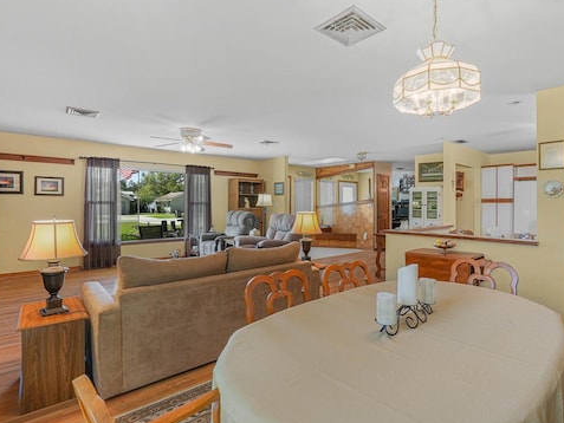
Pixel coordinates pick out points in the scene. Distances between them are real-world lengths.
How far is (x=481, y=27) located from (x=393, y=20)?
0.61 meters

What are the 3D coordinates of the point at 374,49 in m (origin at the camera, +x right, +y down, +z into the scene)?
(0.69, -1.22, 2.41)

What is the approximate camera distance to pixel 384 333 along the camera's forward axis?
1458 mm

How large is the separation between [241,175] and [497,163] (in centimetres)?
610

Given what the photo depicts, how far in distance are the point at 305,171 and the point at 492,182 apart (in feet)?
17.2

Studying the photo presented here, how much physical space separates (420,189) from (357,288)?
18.8 feet

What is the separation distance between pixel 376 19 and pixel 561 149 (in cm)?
246

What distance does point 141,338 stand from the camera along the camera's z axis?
8.03 ft

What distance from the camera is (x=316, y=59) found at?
2.66m

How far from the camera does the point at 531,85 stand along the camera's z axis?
3023 millimetres

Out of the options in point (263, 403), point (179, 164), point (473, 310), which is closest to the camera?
point (263, 403)

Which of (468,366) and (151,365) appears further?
(151,365)

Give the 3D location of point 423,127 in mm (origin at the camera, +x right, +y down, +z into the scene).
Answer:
(2148, -1275, 4842)

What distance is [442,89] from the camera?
1.70 m

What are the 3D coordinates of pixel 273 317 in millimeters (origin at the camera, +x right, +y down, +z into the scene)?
(-33, 524, 1693)

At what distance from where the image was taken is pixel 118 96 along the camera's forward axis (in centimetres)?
377

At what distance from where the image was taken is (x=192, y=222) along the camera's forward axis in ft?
26.1

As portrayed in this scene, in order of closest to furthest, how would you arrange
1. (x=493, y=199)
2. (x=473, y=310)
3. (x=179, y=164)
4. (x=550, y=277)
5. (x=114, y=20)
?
(x=473, y=310) < (x=114, y=20) < (x=550, y=277) < (x=493, y=199) < (x=179, y=164)

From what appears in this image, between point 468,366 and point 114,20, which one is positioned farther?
point 114,20

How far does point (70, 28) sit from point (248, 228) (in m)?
5.60

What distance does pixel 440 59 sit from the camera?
1.73 meters

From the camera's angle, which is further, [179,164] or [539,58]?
[179,164]

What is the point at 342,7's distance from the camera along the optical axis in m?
1.91
